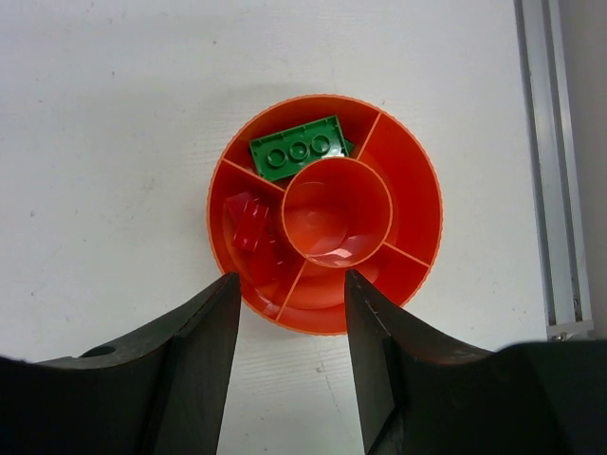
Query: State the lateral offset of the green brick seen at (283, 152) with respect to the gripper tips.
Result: Left 1.0cm
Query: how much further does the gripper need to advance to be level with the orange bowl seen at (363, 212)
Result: 9.2cm
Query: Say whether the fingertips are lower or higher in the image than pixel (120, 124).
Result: Lower
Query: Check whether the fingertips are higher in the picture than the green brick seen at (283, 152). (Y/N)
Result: N
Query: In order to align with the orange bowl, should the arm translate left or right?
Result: Right
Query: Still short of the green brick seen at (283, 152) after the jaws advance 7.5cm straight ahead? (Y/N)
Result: Y
